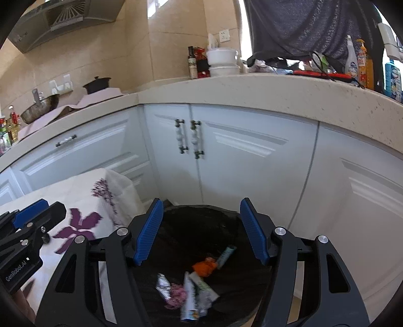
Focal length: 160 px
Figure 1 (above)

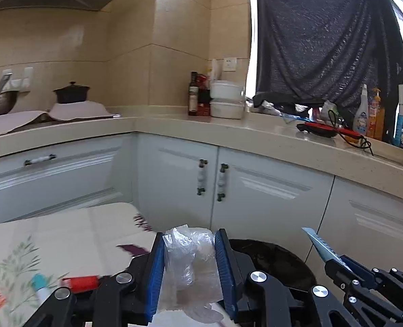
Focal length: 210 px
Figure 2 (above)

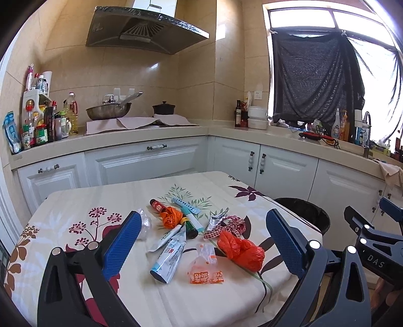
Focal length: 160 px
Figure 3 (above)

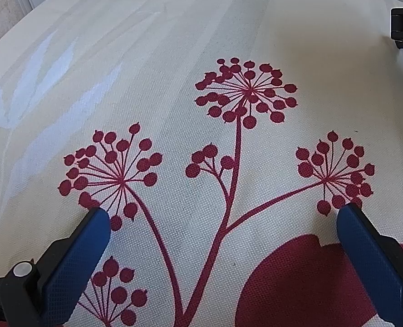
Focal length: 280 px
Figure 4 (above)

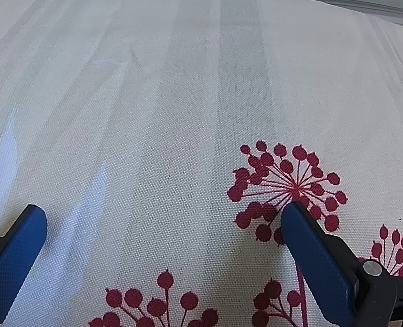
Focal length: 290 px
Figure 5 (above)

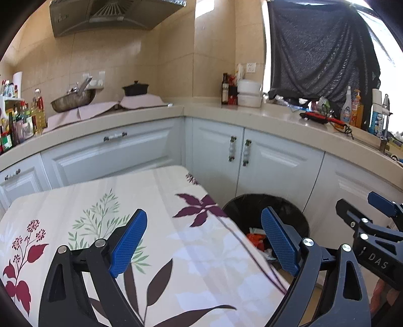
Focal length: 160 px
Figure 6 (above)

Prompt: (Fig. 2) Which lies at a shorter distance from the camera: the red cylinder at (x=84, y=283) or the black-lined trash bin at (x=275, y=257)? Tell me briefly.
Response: The red cylinder.

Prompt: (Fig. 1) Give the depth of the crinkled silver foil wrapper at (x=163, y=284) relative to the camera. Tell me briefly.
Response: It's about 9.8 in away.

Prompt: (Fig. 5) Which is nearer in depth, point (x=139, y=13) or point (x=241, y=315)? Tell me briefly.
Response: I'd say point (x=241, y=315).

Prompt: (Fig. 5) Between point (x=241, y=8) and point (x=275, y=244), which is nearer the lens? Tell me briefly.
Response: Point (x=275, y=244), it seems.

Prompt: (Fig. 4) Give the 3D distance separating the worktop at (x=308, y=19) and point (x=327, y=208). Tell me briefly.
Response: My estimate is 6.0 in.

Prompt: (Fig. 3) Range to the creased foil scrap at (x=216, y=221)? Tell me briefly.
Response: The camera is 13.5 in from the creased foil scrap at (x=216, y=221).

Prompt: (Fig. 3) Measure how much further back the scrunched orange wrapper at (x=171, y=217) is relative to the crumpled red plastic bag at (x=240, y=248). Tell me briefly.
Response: 3.2 in more distance.

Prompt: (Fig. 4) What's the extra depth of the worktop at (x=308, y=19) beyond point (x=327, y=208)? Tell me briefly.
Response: by 2.8 in

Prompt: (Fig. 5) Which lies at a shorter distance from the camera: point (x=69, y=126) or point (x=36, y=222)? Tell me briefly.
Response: Point (x=36, y=222), it seems.

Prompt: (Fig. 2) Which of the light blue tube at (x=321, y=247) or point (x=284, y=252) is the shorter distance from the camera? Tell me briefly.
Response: The light blue tube at (x=321, y=247) is nearer the lens.

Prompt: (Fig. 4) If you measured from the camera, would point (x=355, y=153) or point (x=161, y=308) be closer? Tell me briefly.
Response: Looks like point (x=161, y=308).

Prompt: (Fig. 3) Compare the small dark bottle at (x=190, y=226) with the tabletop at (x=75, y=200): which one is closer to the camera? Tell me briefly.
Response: Going with the small dark bottle.

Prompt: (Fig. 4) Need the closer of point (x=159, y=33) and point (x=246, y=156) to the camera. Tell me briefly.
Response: Point (x=246, y=156) is nearer.

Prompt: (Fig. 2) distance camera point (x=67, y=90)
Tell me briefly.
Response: The camera is 30.4 in from point (x=67, y=90).

